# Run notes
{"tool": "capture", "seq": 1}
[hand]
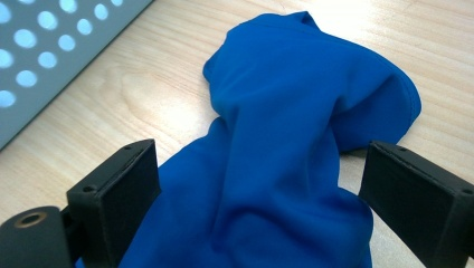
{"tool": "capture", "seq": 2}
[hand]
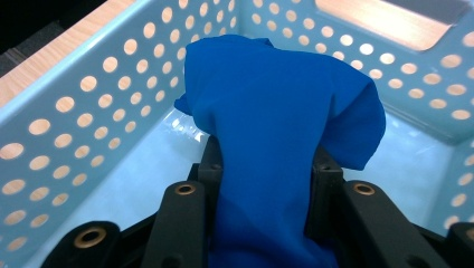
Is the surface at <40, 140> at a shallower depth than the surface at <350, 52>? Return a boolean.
true

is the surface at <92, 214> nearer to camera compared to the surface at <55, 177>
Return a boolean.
false

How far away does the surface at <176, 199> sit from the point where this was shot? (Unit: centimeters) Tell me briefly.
Close to 6.2 centimeters.

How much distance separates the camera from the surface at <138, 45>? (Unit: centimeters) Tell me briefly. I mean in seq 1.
Somewhere near 17.1 centimeters.

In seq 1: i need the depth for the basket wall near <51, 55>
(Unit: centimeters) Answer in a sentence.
The depth is 13.7 centimeters.

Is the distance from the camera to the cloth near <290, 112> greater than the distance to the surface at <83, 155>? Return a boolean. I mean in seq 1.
false

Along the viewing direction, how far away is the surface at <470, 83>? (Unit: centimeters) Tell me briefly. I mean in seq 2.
Roughly 14.5 centimeters.

